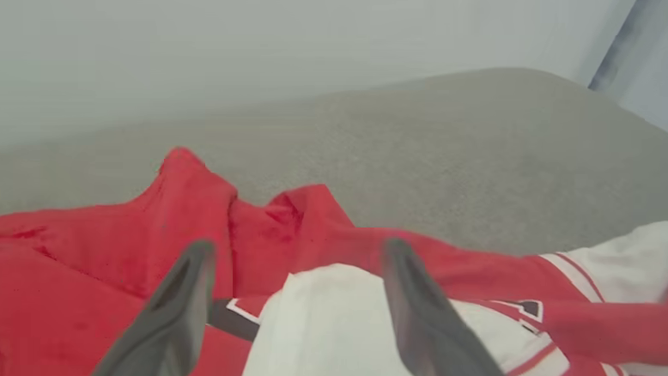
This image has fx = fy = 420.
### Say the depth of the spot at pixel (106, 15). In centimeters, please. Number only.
47.2

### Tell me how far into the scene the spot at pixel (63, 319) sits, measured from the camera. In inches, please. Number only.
7.6

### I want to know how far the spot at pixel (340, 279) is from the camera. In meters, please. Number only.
0.216

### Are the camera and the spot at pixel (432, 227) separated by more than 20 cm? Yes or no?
Yes

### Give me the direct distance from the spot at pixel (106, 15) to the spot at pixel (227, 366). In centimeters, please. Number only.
45.2

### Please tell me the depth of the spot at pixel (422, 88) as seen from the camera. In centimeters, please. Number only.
51.9

